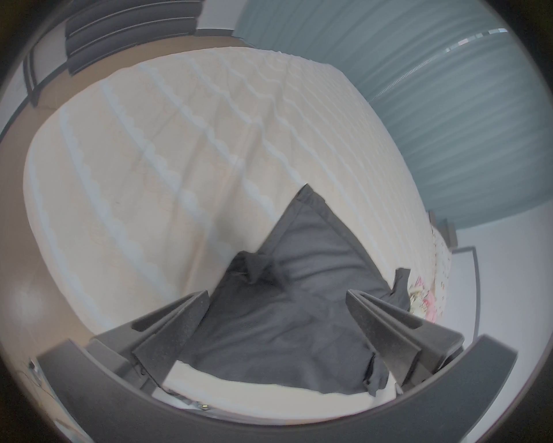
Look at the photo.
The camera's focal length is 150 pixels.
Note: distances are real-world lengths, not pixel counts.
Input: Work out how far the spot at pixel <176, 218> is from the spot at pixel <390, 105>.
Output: 1.587 m
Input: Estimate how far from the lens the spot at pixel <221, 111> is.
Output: 0.188 m
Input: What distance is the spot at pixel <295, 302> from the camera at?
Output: 0.174 m
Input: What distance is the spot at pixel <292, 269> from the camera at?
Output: 0.184 m
